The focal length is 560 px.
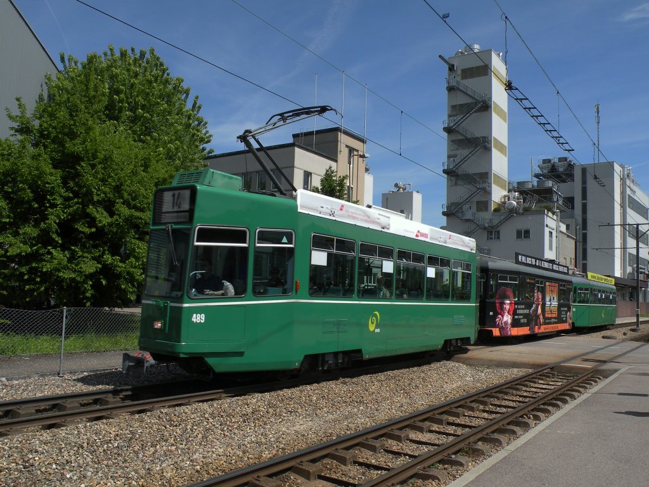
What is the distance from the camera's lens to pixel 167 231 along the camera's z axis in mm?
8602

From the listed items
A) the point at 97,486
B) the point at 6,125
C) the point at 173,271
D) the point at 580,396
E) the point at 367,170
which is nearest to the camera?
the point at 97,486

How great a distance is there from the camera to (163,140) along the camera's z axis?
69.4 ft

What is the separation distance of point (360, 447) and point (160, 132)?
18.5 m

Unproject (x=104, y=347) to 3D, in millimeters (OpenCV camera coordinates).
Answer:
(-5540, 2606, 14188)

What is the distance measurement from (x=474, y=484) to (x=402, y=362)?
8951 mm

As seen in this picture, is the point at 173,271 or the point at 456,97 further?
the point at 456,97

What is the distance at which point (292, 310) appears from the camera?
9.34 meters

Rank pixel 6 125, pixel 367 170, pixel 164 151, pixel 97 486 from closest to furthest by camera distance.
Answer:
1. pixel 97 486
2. pixel 164 151
3. pixel 6 125
4. pixel 367 170

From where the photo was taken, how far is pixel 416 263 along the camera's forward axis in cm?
1312

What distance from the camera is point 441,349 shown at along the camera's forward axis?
15.8m

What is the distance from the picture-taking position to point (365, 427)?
762 centimetres

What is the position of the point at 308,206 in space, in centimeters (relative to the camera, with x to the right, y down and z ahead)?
(-28, -64, 980)

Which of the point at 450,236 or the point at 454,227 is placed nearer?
the point at 450,236

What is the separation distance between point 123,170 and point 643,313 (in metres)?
72.6

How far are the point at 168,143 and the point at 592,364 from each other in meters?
16.1

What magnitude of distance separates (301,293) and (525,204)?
55.4 meters

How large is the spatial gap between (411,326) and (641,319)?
57855mm

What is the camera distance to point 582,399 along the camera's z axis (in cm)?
998

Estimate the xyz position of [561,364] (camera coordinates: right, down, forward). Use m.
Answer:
(6.29, 3.20, 14.95)

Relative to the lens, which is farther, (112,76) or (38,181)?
(112,76)

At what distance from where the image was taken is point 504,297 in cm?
2088

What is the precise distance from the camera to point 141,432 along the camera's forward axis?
6512mm
